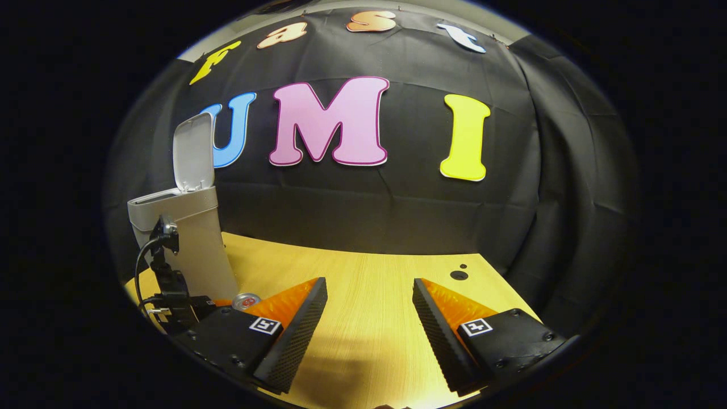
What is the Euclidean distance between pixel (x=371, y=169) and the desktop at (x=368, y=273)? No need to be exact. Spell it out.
Thirty-four centimetres.
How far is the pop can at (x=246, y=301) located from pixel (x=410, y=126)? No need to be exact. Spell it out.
Sixty-six centimetres.
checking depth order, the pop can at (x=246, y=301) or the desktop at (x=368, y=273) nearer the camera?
The pop can.
